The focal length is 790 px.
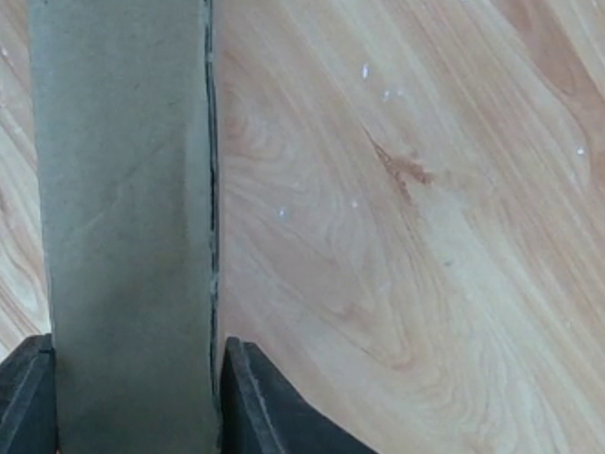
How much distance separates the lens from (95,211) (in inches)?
4.87

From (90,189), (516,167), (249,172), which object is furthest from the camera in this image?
(516,167)

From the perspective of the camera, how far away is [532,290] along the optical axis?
302mm

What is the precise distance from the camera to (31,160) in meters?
0.247

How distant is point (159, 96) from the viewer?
0.121 metres

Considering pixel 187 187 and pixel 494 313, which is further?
pixel 494 313

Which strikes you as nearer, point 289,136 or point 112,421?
point 112,421

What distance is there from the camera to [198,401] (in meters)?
0.131

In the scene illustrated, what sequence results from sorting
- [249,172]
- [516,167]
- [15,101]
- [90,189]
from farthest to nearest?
1. [516,167]
2. [249,172]
3. [15,101]
4. [90,189]

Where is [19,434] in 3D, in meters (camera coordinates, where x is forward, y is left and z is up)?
(0.095, 0.036, -0.027)

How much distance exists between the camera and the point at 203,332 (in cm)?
13.0

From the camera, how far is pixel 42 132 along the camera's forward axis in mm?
120

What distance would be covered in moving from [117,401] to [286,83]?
0.159 m

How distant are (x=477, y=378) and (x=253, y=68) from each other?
0.456ft

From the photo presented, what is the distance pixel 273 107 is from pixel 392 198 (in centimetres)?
5.2

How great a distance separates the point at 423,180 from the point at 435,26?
0.051 meters

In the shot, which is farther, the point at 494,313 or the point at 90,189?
the point at 494,313

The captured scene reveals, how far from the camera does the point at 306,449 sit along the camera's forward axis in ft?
0.295

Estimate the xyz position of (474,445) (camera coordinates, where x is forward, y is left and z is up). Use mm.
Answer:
(307, -62, -82)

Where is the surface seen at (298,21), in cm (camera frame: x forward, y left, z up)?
(26.4, 0.3, 6.7)

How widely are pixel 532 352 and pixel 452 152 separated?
0.081 metres

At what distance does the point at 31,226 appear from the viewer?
0.251 m

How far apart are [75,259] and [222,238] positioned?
5.70 inches
